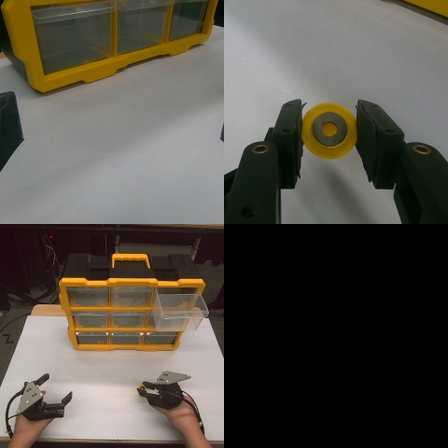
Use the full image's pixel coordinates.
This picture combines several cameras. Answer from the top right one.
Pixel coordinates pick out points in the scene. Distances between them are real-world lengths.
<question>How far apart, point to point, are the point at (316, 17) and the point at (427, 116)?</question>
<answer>around 0.156 m</answer>
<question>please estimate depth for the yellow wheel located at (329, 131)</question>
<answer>around 0.088 m</answer>
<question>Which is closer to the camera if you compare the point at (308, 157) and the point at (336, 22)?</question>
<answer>the point at (308, 157)</answer>
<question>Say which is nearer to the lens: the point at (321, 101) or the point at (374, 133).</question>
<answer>the point at (374, 133)</answer>
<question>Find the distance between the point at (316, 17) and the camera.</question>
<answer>around 0.224 m</answer>
